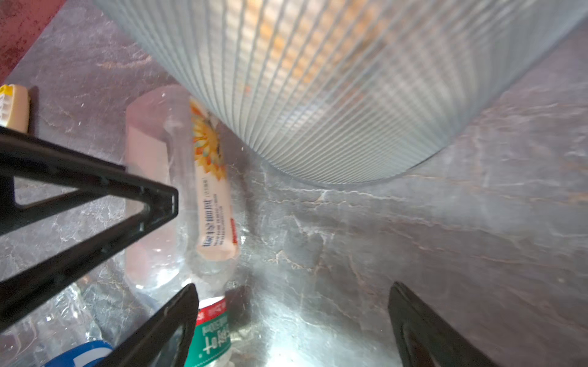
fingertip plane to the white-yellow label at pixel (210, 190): 55 mm.
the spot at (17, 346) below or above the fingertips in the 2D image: Below.
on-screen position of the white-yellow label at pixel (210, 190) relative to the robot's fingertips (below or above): Above.
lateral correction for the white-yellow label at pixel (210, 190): Left.
